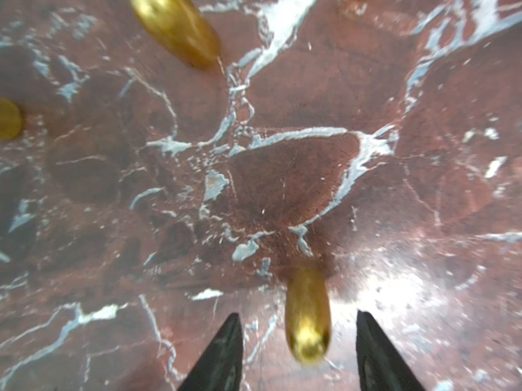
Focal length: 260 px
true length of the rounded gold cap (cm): 3.7
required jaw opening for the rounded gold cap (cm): 1.8
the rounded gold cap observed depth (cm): 9.1
